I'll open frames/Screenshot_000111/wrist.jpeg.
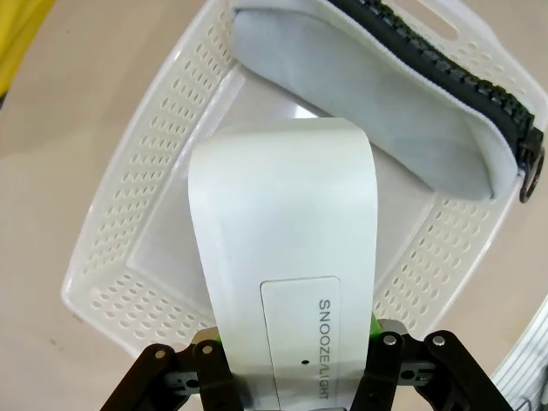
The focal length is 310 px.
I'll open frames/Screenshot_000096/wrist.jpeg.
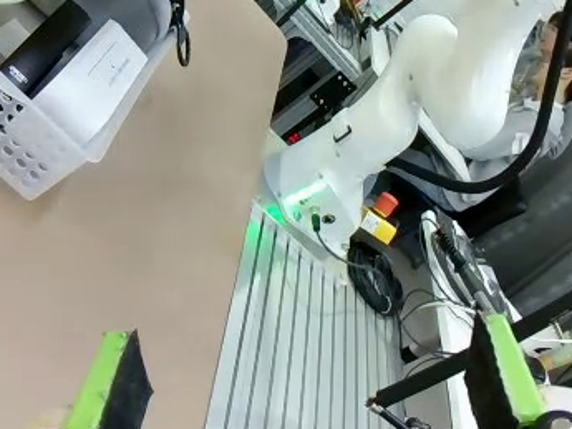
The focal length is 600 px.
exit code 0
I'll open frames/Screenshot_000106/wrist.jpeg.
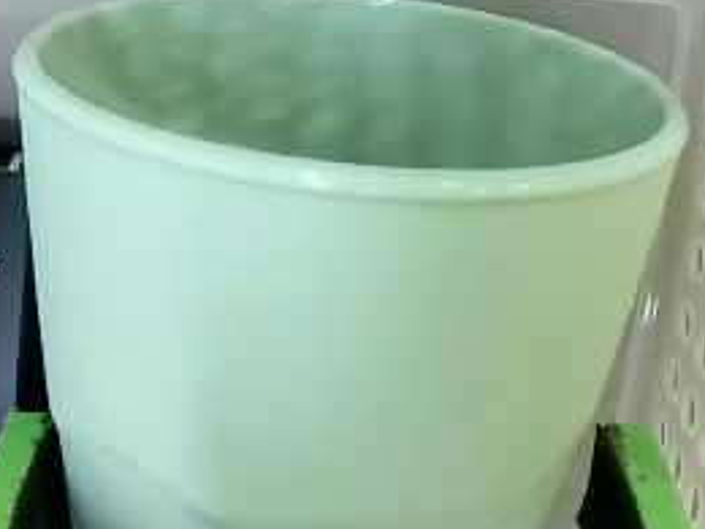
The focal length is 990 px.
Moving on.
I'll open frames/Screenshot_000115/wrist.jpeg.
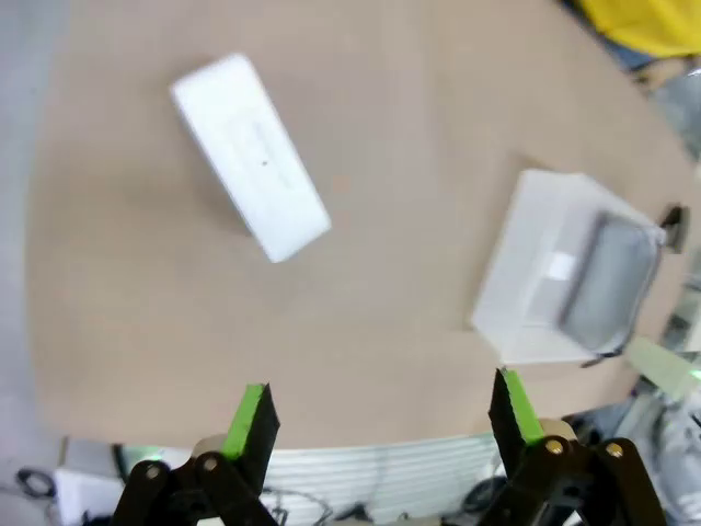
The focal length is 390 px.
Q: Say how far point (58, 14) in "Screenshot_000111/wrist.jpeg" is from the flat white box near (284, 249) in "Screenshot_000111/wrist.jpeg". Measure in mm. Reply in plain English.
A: Somewhere around 325 millimeters.
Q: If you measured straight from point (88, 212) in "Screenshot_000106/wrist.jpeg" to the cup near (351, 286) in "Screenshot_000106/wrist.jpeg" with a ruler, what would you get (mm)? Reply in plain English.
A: Roughly 27 millimeters in a straight line.
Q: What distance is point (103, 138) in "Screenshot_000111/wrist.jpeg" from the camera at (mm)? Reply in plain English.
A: Looks like 231 millimeters.
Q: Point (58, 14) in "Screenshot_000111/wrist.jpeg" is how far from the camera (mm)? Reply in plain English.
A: It's about 215 millimeters away.
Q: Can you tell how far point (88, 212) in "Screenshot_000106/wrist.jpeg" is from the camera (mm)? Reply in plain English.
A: Looks like 93 millimeters.
